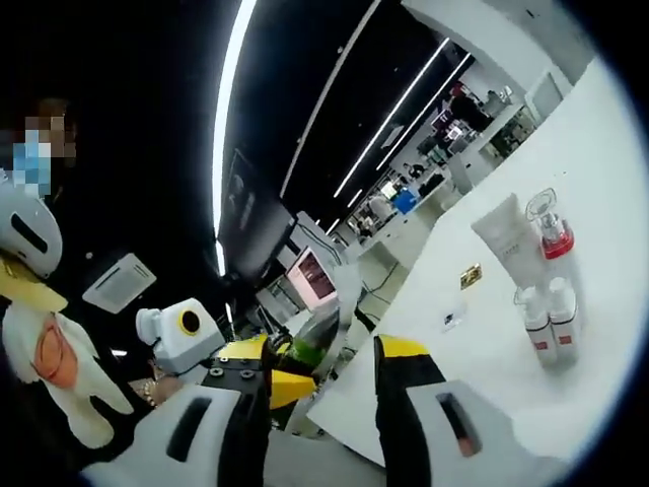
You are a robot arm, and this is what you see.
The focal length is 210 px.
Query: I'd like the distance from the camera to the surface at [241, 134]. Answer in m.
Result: approximately 2.20 m
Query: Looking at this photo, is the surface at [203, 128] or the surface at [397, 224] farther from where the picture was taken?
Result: the surface at [397, 224]
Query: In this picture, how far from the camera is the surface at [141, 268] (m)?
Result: approximately 1.94 m
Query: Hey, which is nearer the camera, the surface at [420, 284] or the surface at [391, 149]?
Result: the surface at [420, 284]
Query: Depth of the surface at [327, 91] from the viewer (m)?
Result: approximately 2.41 m
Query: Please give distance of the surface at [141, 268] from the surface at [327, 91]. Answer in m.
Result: approximately 3.35 m
